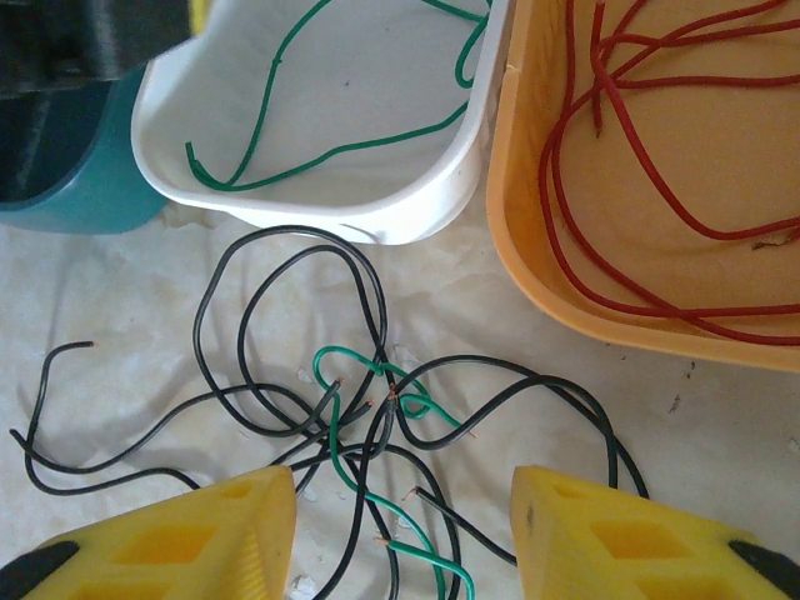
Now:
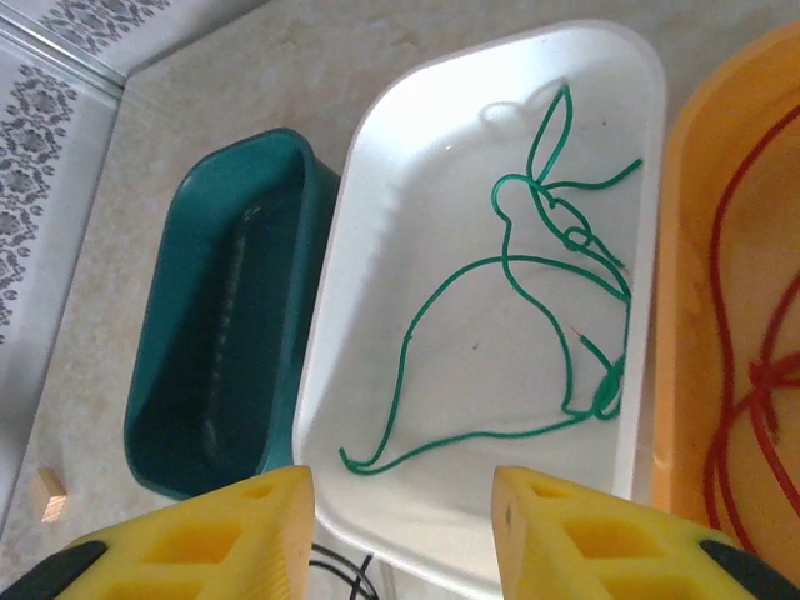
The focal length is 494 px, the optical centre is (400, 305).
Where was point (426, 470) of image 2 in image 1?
[282, 197]
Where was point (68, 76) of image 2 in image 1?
out of view
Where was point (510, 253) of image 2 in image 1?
out of view
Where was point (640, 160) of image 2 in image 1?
out of view
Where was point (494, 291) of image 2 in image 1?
[370, 30]
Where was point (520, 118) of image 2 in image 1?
out of view
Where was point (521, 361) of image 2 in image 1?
[390, 90]
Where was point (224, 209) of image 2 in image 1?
out of view
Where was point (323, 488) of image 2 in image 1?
[166, 170]
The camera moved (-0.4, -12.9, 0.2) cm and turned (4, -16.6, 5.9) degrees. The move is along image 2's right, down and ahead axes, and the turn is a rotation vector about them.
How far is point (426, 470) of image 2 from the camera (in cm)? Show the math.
In image 1: (282, 197)
Lens distortion: small
Without the rotation = (282, 197) rotated by (-4, 16.6, -5.9) degrees = (419, 240)
Parallax in y = 240 - 470 = -230 px
Pixels from centre = 240 - 305 = -65 px
Depth = (focal length * move down - pixels from centre * move ahead) / parallax = (494 * (-12.9) - (-65) * 0.2) / (-230) = (-6372.6 - (-13)) / (-230) = -6359.6 / (-230) = 27.7 cm
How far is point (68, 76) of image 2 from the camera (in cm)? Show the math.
In image 1: out of view, so can't triangulate
Depth: about 68.8 cm
